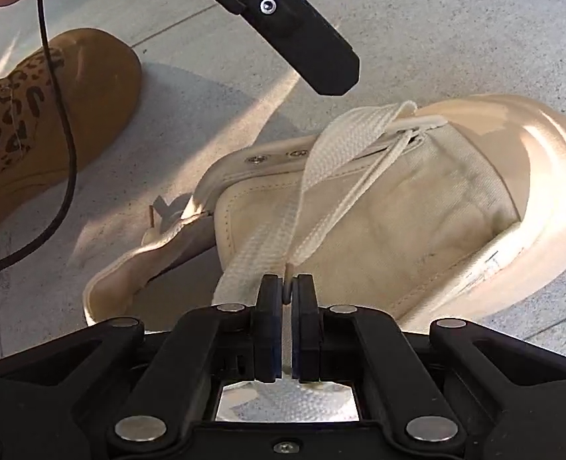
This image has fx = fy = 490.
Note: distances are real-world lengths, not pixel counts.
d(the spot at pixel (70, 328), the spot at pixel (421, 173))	24.4 cm
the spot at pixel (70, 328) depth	30.8 cm
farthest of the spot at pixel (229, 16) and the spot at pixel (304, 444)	The spot at pixel (229, 16)
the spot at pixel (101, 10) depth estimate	40.8 cm
